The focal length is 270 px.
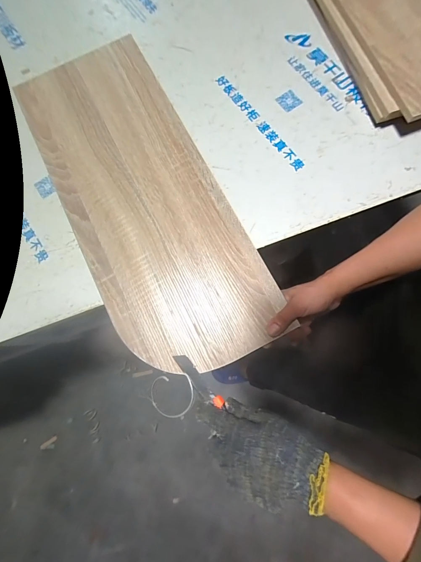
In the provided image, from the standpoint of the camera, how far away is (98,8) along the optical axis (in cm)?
52.5

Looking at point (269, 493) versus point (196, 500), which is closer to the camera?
point (269, 493)

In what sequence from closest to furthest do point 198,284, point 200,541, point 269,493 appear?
point 269,493, point 198,284, point 200,541

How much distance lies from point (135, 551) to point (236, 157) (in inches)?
56.20

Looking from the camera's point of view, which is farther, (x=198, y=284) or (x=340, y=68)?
(x=340, y=68)

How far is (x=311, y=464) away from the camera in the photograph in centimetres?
28.8

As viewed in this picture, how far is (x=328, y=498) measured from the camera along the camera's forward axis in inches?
10.72

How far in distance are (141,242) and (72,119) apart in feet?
0.851

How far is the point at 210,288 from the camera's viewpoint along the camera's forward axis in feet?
1.294

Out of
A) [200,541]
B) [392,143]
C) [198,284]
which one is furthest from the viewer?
[200,541]

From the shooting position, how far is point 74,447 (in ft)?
3.717

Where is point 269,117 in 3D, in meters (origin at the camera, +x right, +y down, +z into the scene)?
(0.101, -0.281, 0.464)

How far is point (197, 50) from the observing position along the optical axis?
19.50 inches

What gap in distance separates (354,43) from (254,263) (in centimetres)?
40.4

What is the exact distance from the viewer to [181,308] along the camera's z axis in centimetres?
39.2

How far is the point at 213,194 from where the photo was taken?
424 millimetres

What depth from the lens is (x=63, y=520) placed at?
1.078 meters

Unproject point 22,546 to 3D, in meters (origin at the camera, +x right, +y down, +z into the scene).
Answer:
(-0.770, 1.088, 1.108)

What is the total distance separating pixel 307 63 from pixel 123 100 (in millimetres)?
335

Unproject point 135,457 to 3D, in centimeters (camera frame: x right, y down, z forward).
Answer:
(-31.1, 72.9, 111.3)

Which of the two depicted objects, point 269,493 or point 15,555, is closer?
point 269,493

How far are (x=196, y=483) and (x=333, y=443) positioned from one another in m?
0.577

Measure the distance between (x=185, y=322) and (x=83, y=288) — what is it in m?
0.171
